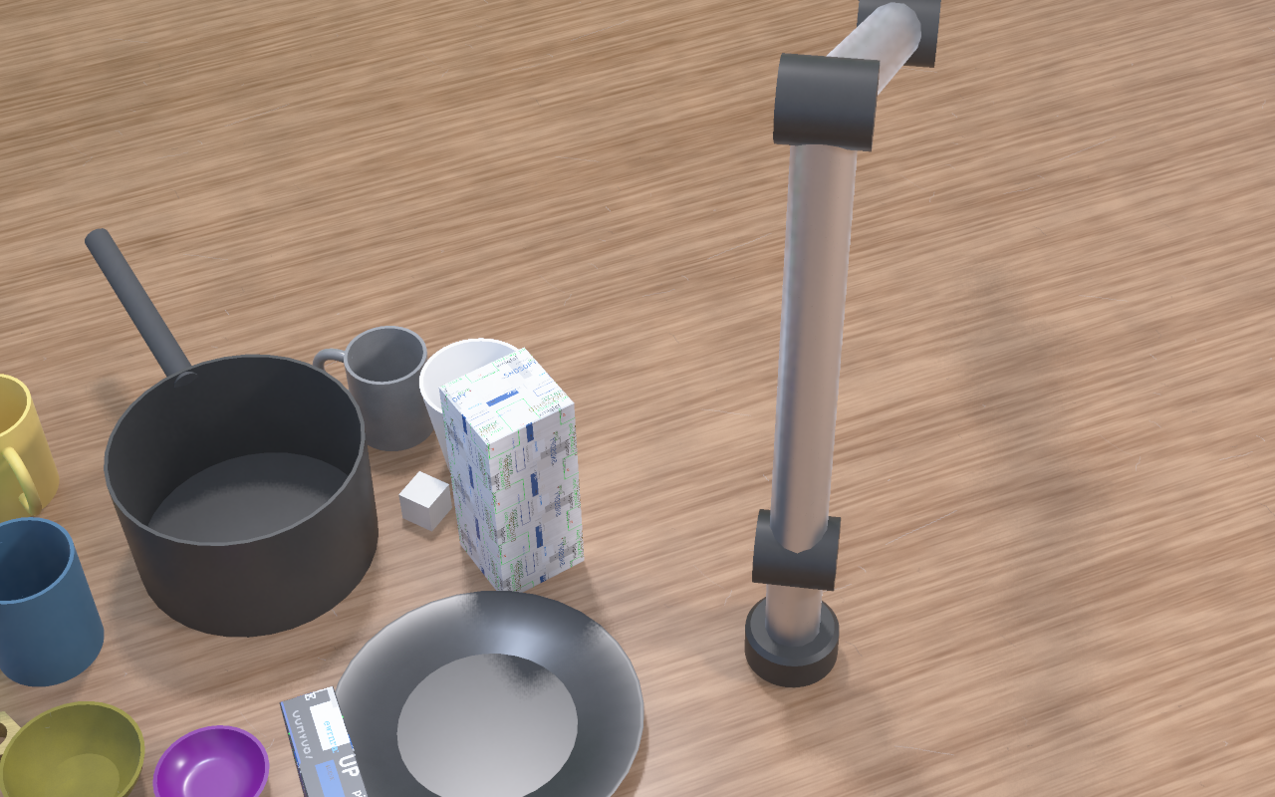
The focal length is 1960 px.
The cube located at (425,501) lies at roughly 1.58 metres from the camera.
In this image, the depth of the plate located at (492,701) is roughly 1.47 metres.
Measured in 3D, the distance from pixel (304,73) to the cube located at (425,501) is 0.64 metres.
